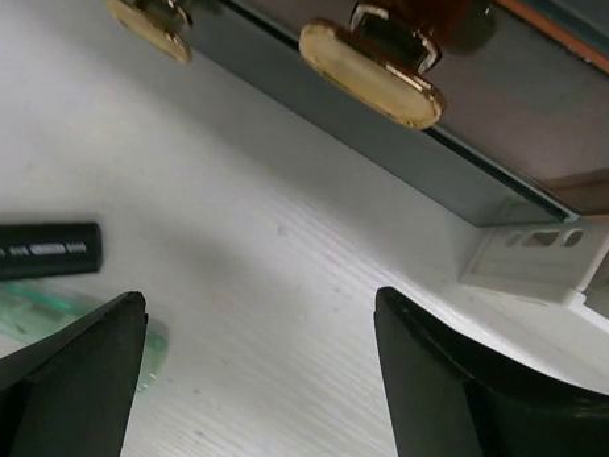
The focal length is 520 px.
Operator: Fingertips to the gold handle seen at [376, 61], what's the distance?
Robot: 7.2 centimetres
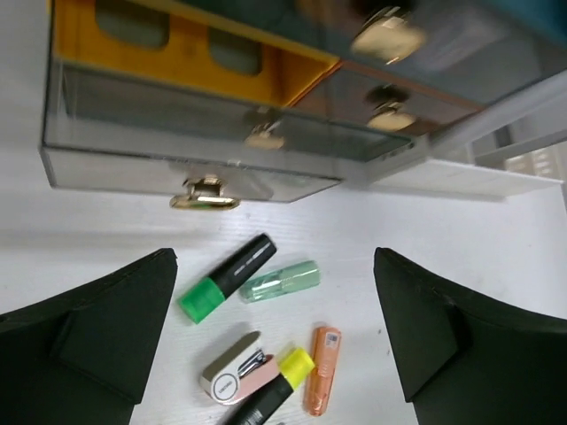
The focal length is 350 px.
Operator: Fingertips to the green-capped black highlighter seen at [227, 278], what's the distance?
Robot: 16.9 centimetres
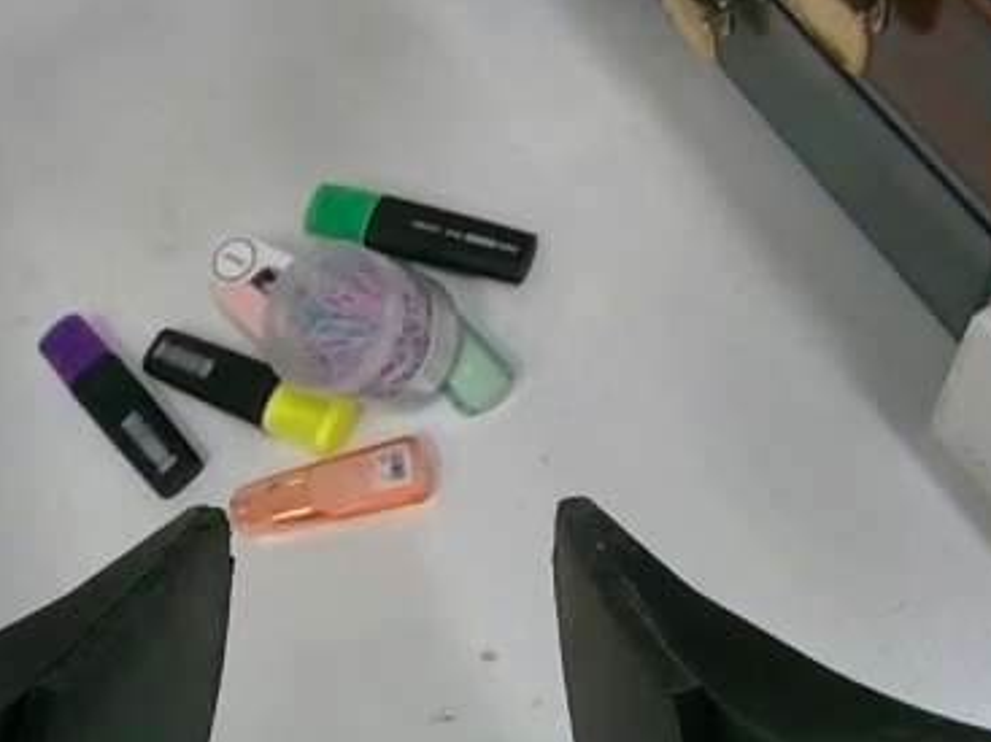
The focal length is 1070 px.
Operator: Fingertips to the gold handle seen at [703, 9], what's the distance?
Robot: 33.4 centimetres
